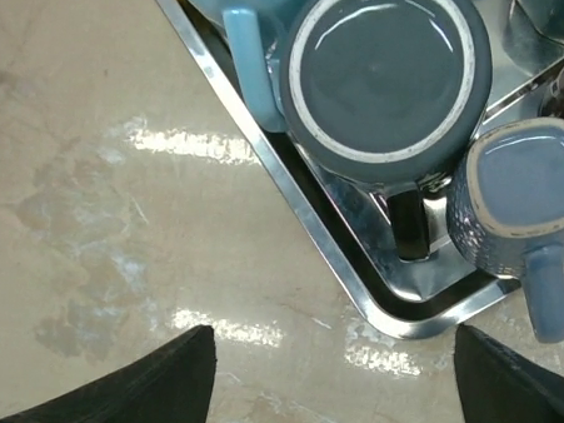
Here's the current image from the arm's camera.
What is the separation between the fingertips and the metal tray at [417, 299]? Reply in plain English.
The separation between the fingertips and the metal tray at [417, 299] measures 5.4 in.
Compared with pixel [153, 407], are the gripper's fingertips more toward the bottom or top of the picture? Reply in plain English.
The gripper's fingertips are closer to the top edge than pixel [153, 407].
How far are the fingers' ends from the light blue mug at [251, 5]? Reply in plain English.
The straight-line distance between the gripper tips and the light blue mug at [251, 5] is 5.4 in.
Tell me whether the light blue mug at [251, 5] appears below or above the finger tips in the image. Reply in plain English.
In the image, the light blue mug at [251, 5] is above the finger tips.
